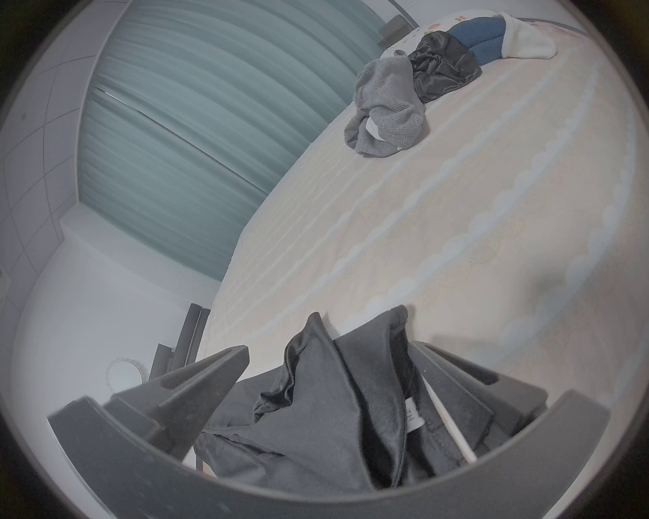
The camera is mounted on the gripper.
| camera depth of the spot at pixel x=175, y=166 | 1171 mm. |
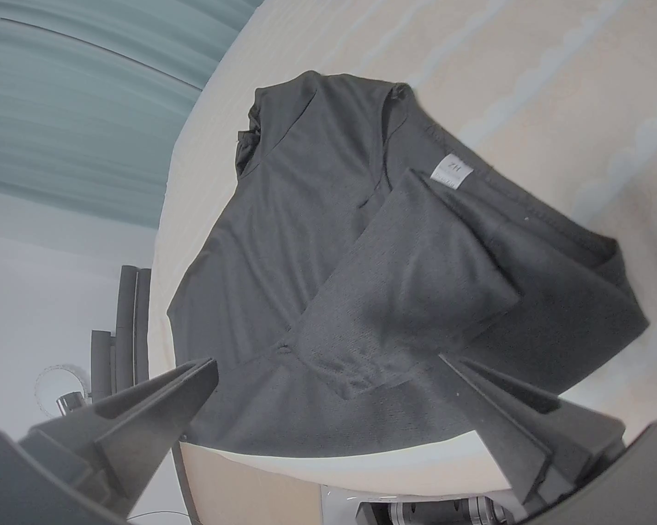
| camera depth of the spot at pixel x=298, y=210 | 230 mm. |
